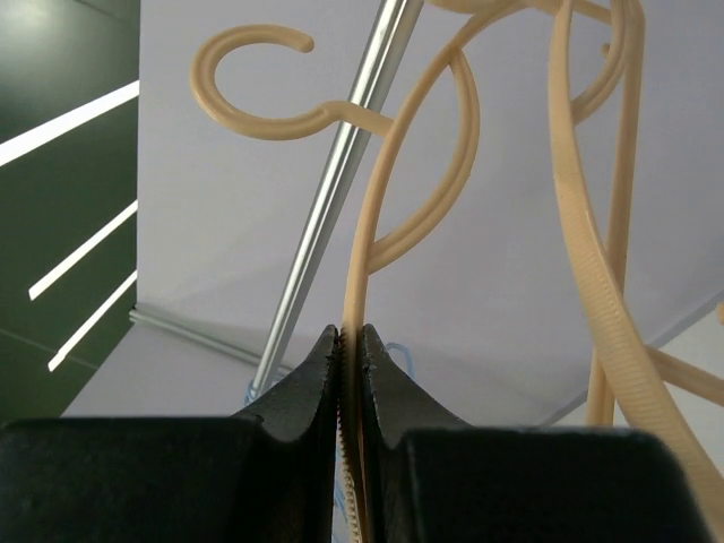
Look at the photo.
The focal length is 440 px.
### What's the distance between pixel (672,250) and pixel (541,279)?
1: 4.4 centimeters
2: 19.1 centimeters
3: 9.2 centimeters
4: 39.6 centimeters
2: 19.1 centimeters

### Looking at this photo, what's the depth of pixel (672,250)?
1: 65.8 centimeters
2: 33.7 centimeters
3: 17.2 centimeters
1: 65.8 centimeters

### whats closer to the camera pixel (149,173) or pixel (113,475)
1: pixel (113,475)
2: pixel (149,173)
1: pixel (113,475)

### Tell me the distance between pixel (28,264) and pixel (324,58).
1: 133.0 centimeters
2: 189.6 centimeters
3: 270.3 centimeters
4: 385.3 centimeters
1: 133.0 centimeters

